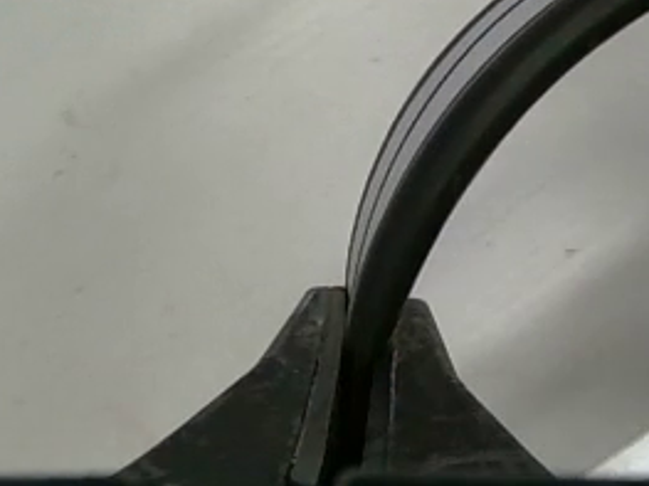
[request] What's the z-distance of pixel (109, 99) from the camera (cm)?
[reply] 33.3cm.
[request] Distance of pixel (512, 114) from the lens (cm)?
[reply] 11.2cm.
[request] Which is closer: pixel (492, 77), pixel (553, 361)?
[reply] Pixel (492, 77).
